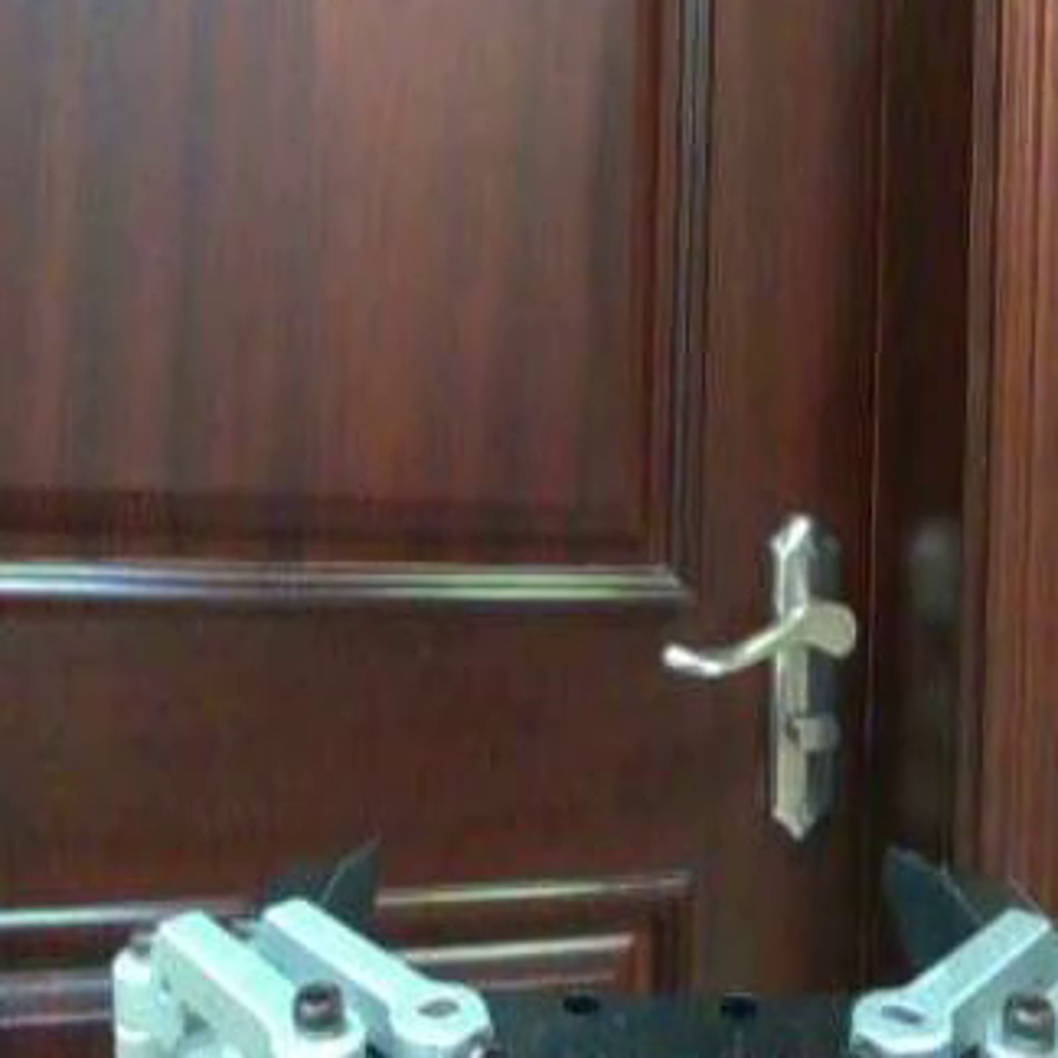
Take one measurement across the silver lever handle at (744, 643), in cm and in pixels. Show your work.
Actual size ≈ 11.2 cm
Opposite edges: (663, 657), (856, 625)
Size in the image = √((856 − 663)² + (657 − 625)²) = 196 px
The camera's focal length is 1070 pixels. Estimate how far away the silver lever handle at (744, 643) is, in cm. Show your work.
Distance = focal length × actual size ÷ size in the image = 1070 × 11.2 ÷ 196 = 61.1 cm
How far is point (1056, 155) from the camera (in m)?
0.569
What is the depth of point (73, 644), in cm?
55.9
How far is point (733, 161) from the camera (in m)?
0.640
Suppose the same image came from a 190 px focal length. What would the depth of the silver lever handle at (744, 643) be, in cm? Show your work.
Distance = focal length × actual size ÷ size in the image = 190 × 11.2 ÷ 196 = 10.9 cm
